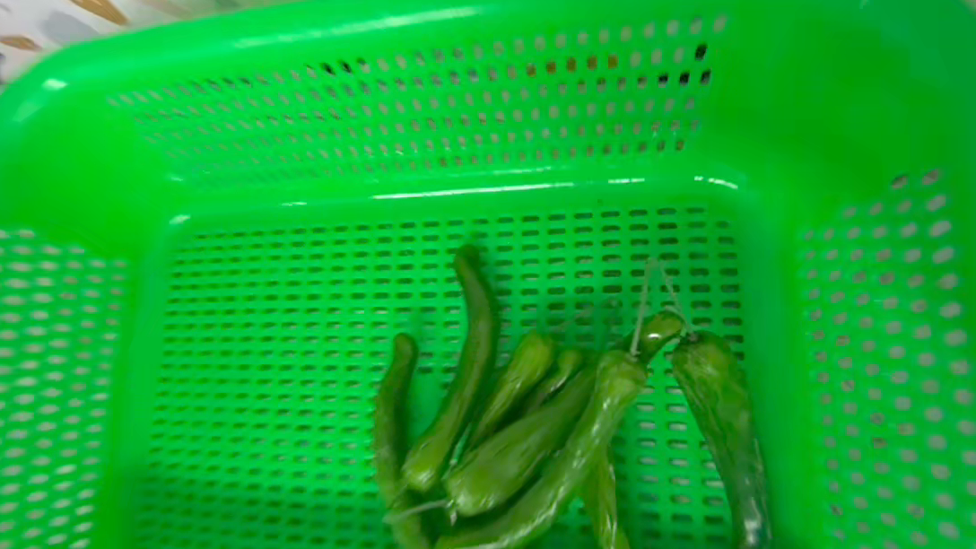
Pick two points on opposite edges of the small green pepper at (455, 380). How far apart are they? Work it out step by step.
Real size ≈ 8.9 cm
Edges: (427, 491), (482, 274)
Apparent size = √((482 - 427)² + (491 - 274)²) = 224 px
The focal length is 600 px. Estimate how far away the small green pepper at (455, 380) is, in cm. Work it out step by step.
Depth = focal length × real size / apparent size = 600 × 8.9 / 224 = 23.8 cm
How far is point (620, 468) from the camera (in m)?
0.25
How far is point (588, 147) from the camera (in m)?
0.26
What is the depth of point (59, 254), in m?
0.28
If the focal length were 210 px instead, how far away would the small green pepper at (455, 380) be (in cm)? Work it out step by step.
Depth = focal length × real size / apparent size = 210 × 8.9 / 224 = 8.3 cm
